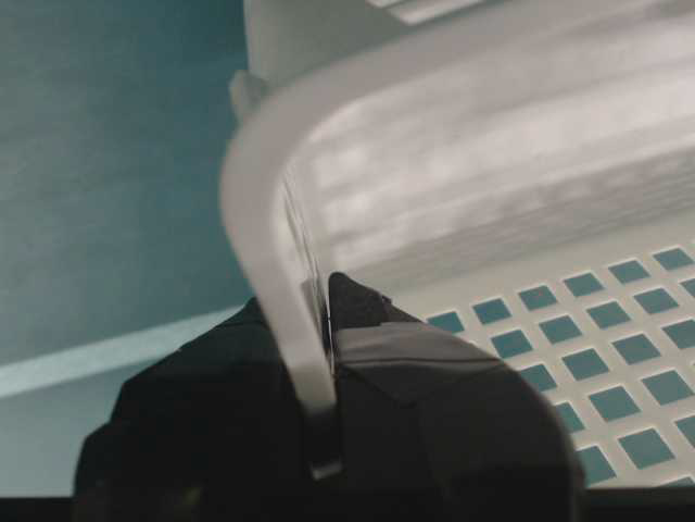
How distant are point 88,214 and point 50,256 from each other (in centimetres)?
2.1

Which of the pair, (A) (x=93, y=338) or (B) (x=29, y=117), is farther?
(A) (x=93, y=338)

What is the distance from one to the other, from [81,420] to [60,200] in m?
0.092

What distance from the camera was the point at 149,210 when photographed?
0.760ft

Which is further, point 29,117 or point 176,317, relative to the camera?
point 176,317

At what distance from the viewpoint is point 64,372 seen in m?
0.256

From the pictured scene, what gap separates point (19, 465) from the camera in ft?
0.894

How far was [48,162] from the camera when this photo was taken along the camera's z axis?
0.718 feet

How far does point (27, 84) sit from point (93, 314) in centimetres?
8.3

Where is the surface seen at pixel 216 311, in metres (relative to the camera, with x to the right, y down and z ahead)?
(-0.043, 0.020, 0.254)

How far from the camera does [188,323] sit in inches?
10.01

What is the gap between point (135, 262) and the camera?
0.240 meters

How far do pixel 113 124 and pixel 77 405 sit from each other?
11.3 cm

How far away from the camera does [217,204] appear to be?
0.768ft

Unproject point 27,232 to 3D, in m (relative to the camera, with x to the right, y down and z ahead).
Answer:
(-0.102, -0.008, 0.228)

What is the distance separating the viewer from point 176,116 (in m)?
0.219

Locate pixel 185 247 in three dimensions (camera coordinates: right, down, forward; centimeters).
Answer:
(-5.2, -0.3, 24.0)

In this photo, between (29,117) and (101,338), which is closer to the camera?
(29,117)

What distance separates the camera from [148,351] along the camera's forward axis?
258mm

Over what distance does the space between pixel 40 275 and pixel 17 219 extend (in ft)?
0.071

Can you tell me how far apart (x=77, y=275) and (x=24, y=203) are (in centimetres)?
3.0
